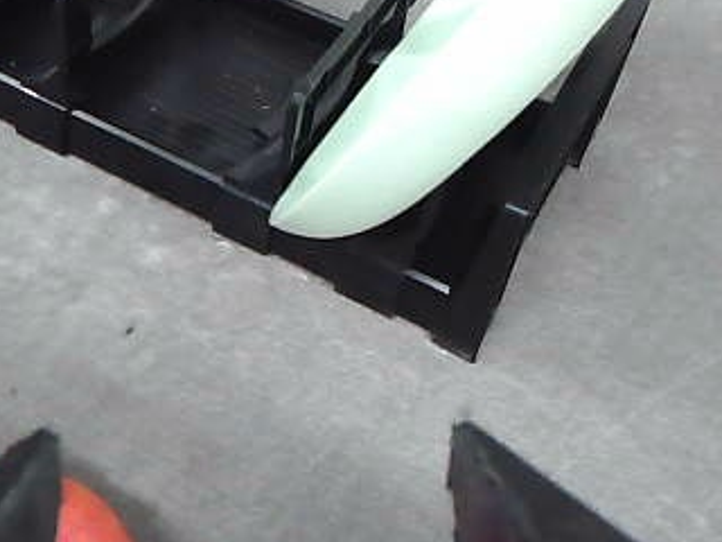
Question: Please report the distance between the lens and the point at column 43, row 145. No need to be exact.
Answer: 39 cm

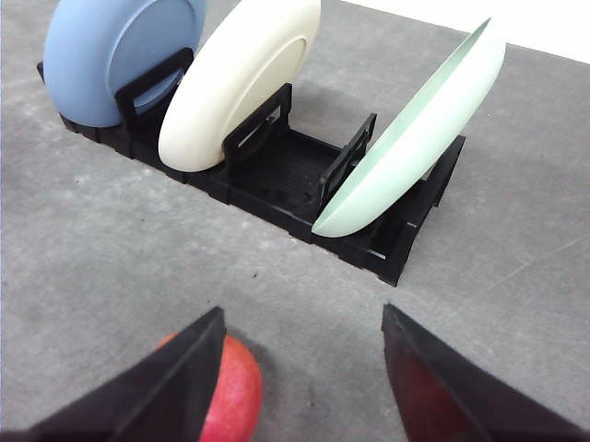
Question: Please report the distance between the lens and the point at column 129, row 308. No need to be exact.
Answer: 33 cm

